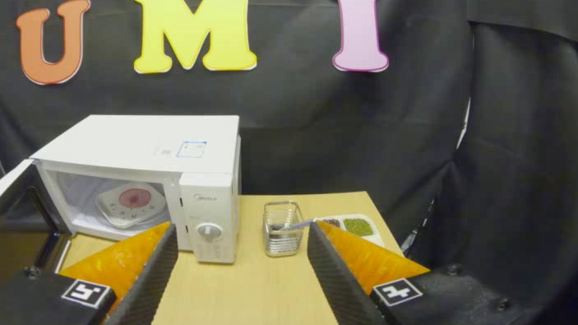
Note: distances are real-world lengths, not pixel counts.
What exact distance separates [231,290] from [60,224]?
0.412 m

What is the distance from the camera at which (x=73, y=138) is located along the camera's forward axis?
0.440 m

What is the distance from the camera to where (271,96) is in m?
0.739

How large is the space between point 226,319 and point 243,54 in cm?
72.4

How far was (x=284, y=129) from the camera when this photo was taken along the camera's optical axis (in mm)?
797

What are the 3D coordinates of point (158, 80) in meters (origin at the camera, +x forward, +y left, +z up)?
(0.647, 0.369, 0.263)

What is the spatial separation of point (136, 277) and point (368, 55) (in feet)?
2.621

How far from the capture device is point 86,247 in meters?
0.445

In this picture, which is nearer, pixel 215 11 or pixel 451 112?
pixel 215 11

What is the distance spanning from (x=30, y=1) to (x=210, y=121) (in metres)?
0.823

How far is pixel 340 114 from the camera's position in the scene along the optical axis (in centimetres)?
79.2

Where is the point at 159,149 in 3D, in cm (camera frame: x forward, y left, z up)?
(45.1, 24.1, 2.3)

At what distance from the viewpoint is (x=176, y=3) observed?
550 mm

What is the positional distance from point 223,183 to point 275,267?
0.875ft

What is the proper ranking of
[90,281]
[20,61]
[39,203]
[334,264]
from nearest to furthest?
[90,281], [334,264], [39,203], [20,61]

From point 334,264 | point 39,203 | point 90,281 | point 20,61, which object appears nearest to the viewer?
point 90,281

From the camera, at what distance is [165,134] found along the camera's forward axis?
0.515 metres

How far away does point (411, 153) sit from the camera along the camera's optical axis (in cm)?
89.2

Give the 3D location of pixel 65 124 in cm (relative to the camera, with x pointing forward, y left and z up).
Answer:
(63.4, 73.6, 11.7)

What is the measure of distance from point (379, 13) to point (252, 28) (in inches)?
15.29

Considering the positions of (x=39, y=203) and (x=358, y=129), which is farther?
(x=358, y=129)

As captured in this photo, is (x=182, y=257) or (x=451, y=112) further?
(x=451, y=112)

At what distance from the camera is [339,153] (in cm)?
86.1
